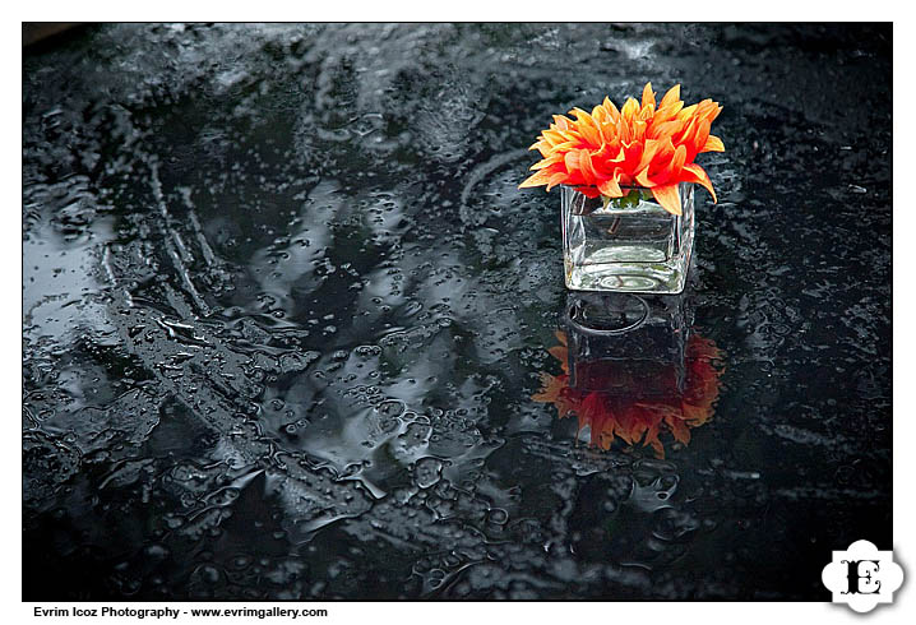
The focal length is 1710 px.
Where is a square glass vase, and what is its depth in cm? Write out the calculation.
Location: (627, 241)
Endpoints: (563, 240), (692, 244)
Size in the image = √((692 − 563)² + (244 − 240)²) = 129 px
Real size ≈ 10.0 cm
Depth = focal length × real size ÷ size in the image = 1710 × 10.0 ÷ 129 = 132.6 cm
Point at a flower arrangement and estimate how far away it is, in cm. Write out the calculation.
Location: (629, 149)
Endpoints: (532, 167), (718, 139)
Size in the image = √((718 − 532)² + (167 − 139)²) = 188 px
Real size ≈ 14.0 cm
Depth = focal length × real size ÷ size in the image = 1710 × 14.0 ÷ 188 = 127.3 cm
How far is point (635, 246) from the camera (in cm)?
132.6
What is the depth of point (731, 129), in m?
1.522
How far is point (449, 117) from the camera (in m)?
1.556
